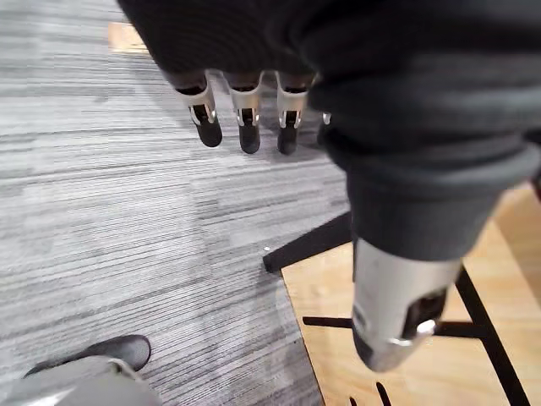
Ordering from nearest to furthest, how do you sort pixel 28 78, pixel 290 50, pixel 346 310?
pixel 290 50 → pixel 346 310 → pixel 28 78

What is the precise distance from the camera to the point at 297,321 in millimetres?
687

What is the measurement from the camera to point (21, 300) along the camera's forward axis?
504mm

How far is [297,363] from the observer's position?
0.66 metres

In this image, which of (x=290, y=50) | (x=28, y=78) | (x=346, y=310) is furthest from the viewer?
(x=28, y=78)

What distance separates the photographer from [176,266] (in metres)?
0.62

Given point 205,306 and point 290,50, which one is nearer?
point 290,50

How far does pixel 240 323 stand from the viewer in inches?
24.97

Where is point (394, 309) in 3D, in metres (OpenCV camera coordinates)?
(0.033, 0.028, 0.073)

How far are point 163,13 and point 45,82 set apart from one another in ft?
2.98

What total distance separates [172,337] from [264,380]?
0.790ft

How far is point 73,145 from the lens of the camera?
64.8 centimetres

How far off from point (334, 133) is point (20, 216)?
2.469 feet

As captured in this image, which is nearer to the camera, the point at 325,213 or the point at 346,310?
the point at 346,310

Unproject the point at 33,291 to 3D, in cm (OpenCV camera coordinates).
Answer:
(-49.5, 16.3, 51.5)

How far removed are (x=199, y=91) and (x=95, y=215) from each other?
61.4 centimetres

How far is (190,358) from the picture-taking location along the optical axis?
22.61 inches

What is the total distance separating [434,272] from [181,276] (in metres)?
0.64

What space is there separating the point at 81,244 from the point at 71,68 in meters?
0.53

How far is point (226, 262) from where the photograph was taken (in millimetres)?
671

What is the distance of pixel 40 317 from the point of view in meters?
0.51

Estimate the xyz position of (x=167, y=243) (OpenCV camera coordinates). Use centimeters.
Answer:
(-27.3, 8.1, 63.5)
